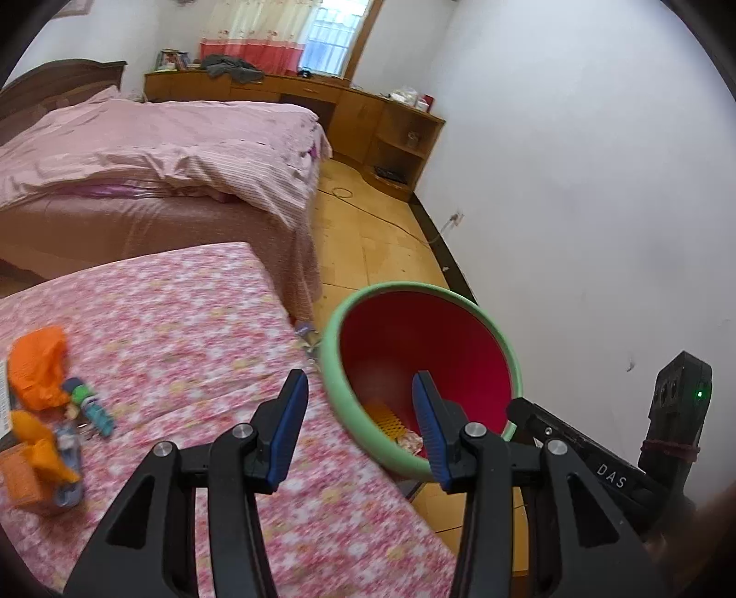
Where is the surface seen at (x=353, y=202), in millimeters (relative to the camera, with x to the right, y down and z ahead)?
(-78, -746, 1970)

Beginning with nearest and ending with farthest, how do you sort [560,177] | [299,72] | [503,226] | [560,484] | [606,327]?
[560,484] → [606,327] → [560,177] → [503,226] → [299,72]

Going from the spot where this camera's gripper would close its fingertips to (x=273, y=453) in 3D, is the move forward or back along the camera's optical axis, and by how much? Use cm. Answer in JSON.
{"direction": "back", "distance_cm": 6.1}

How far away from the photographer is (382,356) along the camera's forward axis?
0.44 meters

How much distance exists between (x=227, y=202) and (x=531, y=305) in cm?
108.5

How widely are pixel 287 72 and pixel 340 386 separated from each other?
128.12 inches

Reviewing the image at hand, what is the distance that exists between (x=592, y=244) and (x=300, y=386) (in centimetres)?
102.4

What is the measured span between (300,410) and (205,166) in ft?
2.20

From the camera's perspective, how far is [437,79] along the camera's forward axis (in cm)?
200.3

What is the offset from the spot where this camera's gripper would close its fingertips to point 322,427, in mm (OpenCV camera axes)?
(-33, 65, 82)

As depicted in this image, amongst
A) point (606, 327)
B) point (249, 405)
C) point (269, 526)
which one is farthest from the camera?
point (606, 327)

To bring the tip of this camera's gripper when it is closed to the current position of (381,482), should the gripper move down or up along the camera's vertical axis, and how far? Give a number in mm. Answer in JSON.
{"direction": "down", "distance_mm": 106}

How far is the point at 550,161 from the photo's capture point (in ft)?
2.90

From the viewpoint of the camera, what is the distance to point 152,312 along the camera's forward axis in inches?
9.04

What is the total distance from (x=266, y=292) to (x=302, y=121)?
144.9cm

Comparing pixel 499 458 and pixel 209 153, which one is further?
pixel 209 153

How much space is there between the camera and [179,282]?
0.884 ft

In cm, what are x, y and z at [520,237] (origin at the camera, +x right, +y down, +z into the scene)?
(67.8, -29.1, 106.6)

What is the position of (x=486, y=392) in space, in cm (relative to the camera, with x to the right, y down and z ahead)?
(16.5, 11.9, 34.3)

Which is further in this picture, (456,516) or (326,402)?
(456,516)

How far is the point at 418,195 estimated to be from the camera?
2143mm

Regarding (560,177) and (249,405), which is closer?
(249,405)

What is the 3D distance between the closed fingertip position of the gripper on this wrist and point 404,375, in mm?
357

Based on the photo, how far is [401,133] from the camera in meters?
2.17

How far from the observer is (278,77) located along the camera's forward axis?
2.02 m

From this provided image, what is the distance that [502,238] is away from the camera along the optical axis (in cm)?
118.7

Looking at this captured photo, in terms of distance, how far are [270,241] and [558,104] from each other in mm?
1319
